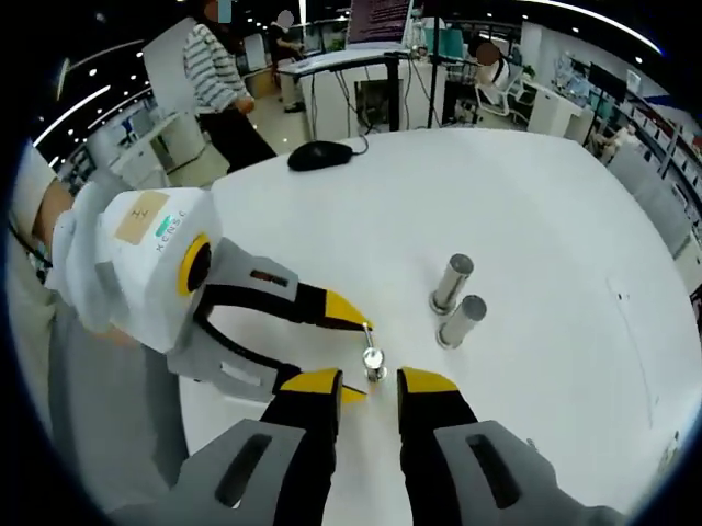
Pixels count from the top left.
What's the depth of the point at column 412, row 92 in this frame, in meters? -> 1.452m.
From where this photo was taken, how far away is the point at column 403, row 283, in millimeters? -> 229mm.
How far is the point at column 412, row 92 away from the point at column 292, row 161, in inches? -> 68.3in.
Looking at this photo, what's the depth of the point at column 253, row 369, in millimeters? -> 112mm.
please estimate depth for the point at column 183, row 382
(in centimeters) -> 17.2cm.
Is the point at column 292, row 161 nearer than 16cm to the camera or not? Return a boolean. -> False
